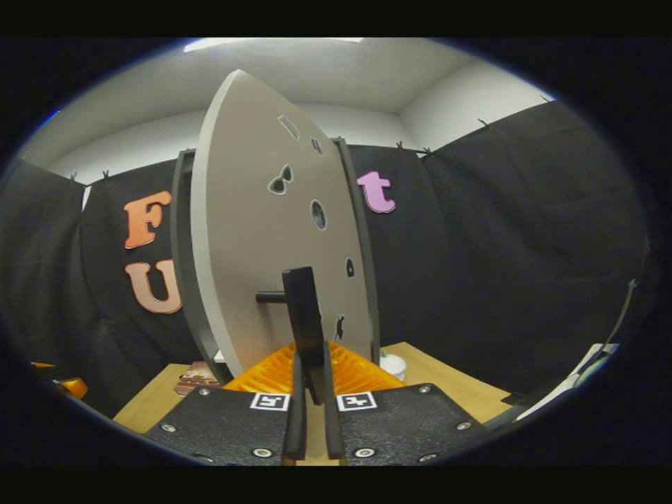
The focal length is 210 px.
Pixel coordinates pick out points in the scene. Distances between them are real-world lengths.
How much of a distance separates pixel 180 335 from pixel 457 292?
157.7 centimetres

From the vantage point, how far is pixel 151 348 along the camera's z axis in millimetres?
643

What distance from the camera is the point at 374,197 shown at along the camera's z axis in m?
1.094

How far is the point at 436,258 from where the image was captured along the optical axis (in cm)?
115.5

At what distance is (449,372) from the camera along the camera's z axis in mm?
619

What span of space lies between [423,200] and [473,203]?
0.334 m

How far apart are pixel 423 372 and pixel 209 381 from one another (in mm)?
866

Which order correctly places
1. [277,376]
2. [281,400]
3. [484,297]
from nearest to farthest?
[281,400] → [277,376] → [484,297]

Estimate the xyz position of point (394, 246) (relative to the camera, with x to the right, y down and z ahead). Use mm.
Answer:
(310, -35, 1092)

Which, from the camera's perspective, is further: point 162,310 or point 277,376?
point 162,310

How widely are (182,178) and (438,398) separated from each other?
1.797 feet

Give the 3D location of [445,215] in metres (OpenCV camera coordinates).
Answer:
(0.695, -0.269, 1.174)

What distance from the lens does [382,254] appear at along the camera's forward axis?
1071 mm

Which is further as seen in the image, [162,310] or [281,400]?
[162,310]

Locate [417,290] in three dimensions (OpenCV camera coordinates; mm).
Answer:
(463, 235, 1106)

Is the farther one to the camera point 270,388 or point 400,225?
point 400,225

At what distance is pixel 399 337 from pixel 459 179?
113.6cm

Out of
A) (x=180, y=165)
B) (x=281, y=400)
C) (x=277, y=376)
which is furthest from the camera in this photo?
(x=180, y=165)

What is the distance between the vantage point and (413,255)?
1.116 metres

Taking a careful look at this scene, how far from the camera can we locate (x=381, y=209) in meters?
1.097

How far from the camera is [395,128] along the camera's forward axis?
4.519 ft

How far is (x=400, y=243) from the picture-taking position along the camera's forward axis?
110.3 centimetres

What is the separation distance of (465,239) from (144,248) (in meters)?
1.739
